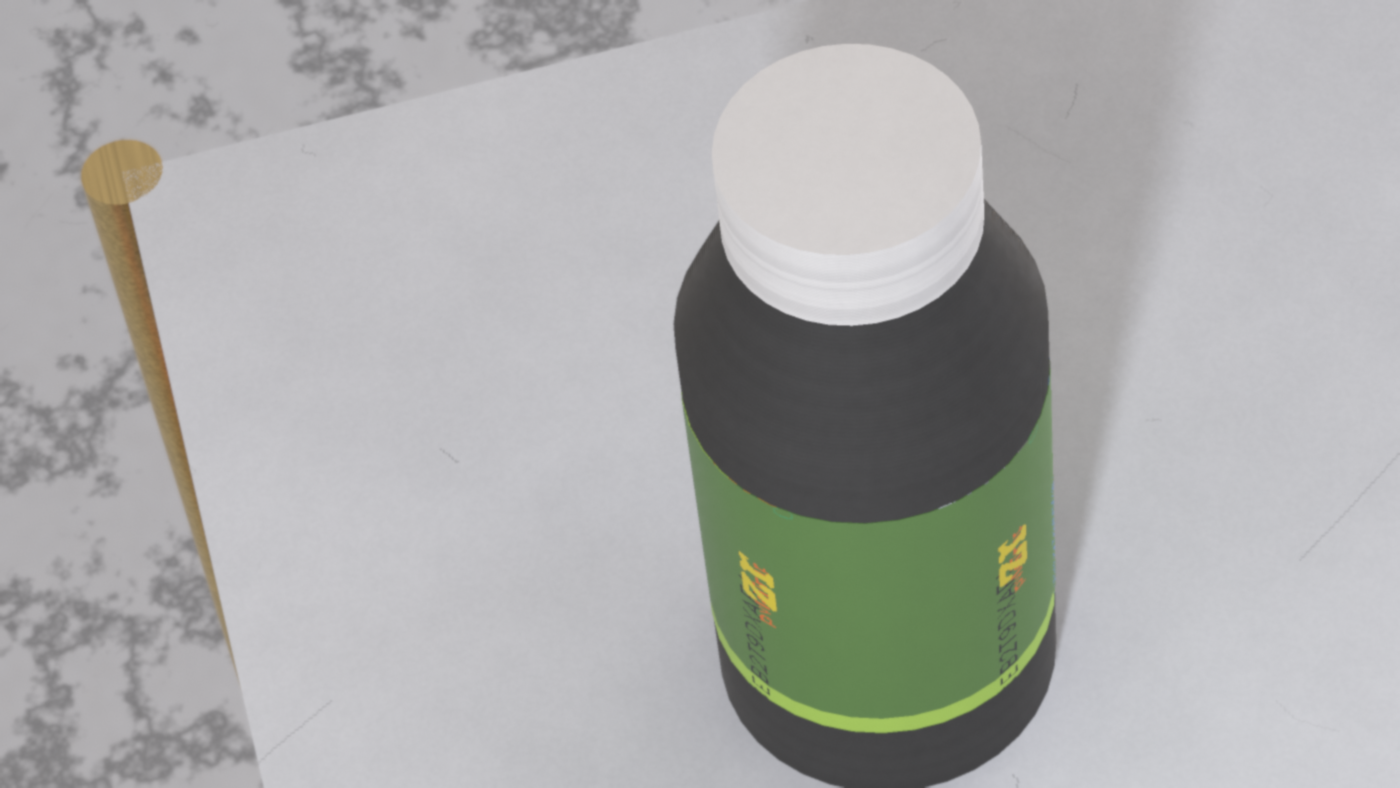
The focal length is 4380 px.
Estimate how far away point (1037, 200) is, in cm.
61.3
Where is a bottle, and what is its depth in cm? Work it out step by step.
Location: (869, 426)
Endpoints: (685, 423), (1051, 409)
Size in the image = √((1051 - 685)² + (423 - 409)²) = 366 px
Real size ≈ 4.3 cm
Distance = focal length · real size / size in the image = 4380 · 4.3 / 366 = 51.5 cm
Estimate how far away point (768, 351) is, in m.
0.496
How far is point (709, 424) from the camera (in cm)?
50.9
